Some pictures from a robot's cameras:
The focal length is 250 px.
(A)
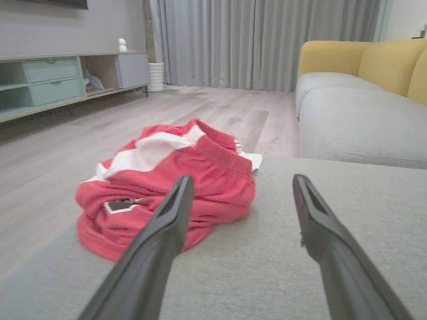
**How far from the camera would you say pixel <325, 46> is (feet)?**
8.3 feet

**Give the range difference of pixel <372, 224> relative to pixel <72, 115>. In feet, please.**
-6.7 feet

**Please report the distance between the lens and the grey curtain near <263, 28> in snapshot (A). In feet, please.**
11.0 feet

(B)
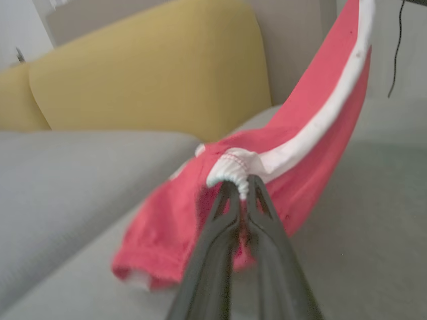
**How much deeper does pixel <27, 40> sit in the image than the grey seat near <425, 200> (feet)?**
4.9 feet

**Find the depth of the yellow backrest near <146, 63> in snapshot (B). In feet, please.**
2.4 feet

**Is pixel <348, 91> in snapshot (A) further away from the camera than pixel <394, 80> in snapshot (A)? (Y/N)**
N

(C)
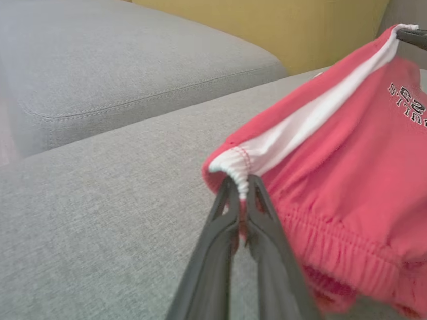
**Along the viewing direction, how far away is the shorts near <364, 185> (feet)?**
0.4 feet

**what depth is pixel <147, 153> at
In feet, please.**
0.7 feet

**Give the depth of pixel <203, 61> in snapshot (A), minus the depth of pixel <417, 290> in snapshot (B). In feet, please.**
11.9 feet

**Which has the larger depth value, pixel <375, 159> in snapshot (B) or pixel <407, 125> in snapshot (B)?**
Pixel <407, 125> in snapshot (B)

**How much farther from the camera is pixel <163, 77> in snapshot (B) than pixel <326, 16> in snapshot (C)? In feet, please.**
0.6 feet

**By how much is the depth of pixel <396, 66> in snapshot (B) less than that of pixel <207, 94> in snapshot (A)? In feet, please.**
7.9 feet

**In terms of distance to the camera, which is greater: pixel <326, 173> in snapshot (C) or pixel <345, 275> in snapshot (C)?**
Pixel <326, 173> in snapshot (C)

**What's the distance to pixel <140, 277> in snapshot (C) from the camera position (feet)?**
0.4 feet

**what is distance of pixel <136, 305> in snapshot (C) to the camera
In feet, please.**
0.4 feet

